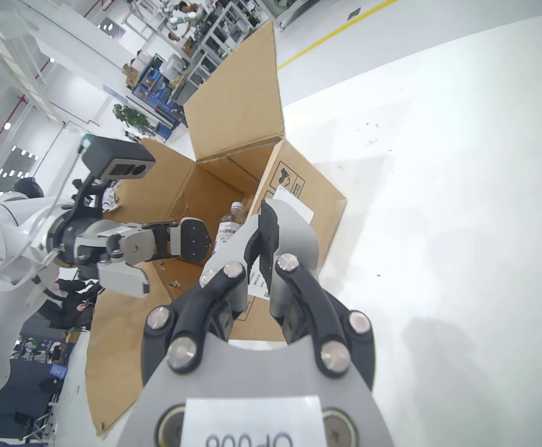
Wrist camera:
whether the point at <253, 53> is farther from the viewer than the point at <203, 11> no
whether the point at <51, 103> is farther from the viewer than the point at <382, 356> yes
whether the point at <109, 73> is farther from the viewer than the point at <460, 18> yes
Next, the distance between the point at <51, 103> and the point at <203, 11>. (Unit: metres) Answer in a sentence. A string stretched from the point at <51, 103> to the point at <203, 11> would measure 4.65 m.
How far from the camera would you say the point at <134, 59> is (metres)? Answer in a sentence. From the lens, the point at <134, 59> is about 4.52 m away.
Judging from the image, how far is the point at <460, 18> from the point at <134, 59> (metres)? Answer in a sentence. The segment joining the point at <460, 18> and the point at <134, 59> has a length of 6.08 m.
